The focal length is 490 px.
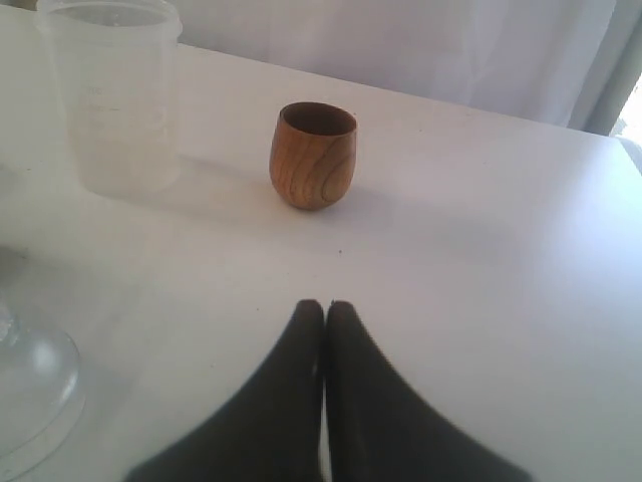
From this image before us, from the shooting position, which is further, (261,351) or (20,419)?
(261,351)

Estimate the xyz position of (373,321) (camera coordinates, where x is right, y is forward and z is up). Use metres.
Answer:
(0.037, 0.346, -0.072)

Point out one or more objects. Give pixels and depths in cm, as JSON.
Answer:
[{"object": "wooden cup", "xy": [313, 155], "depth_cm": 39.6}, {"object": "dome cap", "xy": [30, 393], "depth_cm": 24.5}]

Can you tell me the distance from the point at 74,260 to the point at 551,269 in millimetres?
378

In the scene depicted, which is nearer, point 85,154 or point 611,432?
point 611,432

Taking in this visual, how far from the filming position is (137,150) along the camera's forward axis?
406 millimetres

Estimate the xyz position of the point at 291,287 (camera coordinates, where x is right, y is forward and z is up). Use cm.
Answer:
(-2.1, 36.2, -5.1)

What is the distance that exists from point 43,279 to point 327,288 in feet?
0.637

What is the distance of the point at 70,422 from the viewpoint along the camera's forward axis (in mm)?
258

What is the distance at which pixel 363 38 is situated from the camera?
719 millimetres

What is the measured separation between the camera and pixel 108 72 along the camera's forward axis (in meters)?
0.358

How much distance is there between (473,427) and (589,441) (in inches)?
2.70

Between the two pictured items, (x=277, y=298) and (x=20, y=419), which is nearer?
(x=20, y=419)

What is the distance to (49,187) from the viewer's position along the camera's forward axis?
1.384 ft

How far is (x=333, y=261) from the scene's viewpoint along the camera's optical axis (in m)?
0.393

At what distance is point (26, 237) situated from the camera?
1.205 ft

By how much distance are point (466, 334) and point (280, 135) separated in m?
0.211

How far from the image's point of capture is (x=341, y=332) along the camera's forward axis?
0.329 ft
